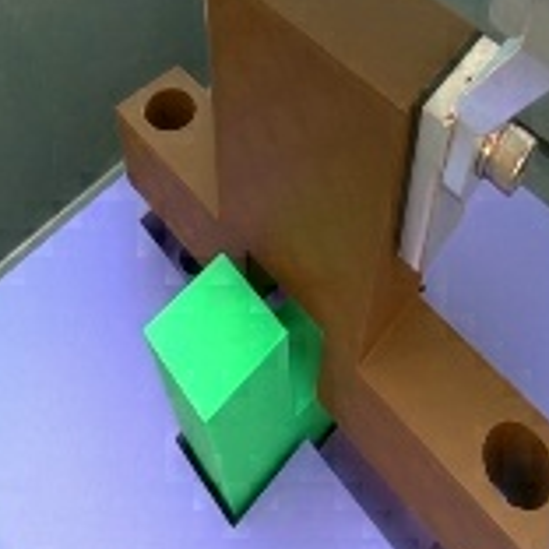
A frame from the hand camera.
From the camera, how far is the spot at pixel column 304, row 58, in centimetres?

Maybe 11.5 centimetres.

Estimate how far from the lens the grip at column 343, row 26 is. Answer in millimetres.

113 millimetres or so.

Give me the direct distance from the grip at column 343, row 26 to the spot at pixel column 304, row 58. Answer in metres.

I'd say 0.009 metres.

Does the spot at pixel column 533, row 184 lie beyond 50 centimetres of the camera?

No.

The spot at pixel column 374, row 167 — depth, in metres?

Somewhere near 0.113 metres.

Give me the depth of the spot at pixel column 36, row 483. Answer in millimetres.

The spot at pixel column 36, row 483 sits about 198 millimetres away.

